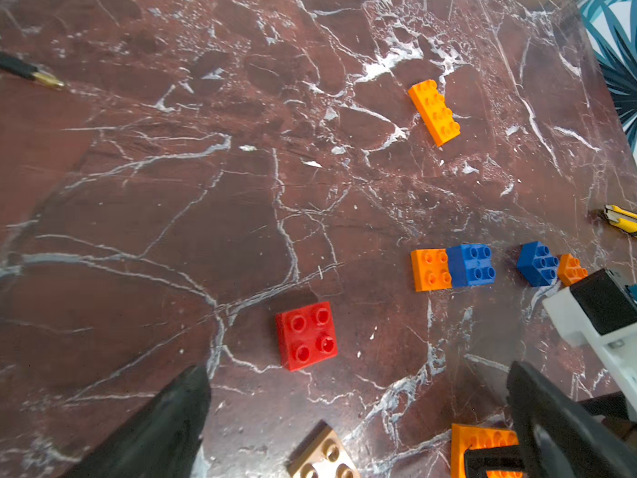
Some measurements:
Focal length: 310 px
[request] Distance the end effector must still advance to draw level with the red brick? Measure in cm. Roughly is fine.
[reply] 7
[request] What's the horizontal offset of the red brick from the tool tip in this view? Measure in cm. Roughly is fine.
[reply] left 3
